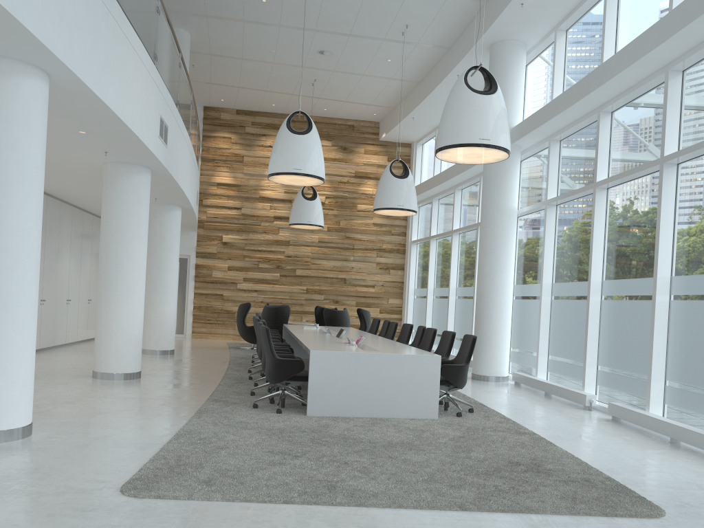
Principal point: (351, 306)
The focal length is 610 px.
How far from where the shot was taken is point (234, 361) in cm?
1180

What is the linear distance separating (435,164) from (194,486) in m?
13.8

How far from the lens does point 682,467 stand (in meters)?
5.35

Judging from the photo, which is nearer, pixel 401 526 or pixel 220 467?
pixel 401 526

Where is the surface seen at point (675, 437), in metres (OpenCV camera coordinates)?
(3.34, 1.36, 6.29)

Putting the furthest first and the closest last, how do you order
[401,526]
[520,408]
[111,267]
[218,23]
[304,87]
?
[304,87]
[218,23]
[111,267]
[520,408]
[401,526]

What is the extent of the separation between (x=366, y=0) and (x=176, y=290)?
6725mm

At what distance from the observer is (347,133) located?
18.1 meters

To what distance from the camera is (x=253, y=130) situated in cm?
1772

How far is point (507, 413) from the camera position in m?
7.69

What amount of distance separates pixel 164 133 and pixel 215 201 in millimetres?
9077

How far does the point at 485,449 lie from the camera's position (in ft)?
18.4

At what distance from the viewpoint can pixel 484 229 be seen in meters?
11.1

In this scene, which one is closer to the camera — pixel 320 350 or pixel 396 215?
pixel 320 350

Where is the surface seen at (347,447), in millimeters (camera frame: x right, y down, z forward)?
(-39, 1243, 5349)

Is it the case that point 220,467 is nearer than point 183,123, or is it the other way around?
point 220,467

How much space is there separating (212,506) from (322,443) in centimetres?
183

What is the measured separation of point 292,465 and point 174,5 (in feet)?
33.2

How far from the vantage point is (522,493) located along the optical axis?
4291mm

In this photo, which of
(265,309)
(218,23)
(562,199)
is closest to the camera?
(562,199)

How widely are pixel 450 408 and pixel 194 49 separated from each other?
1020cm

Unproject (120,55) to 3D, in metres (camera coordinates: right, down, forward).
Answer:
(-2.40, -2.60, 6.33)

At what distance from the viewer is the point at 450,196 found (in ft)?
51.5
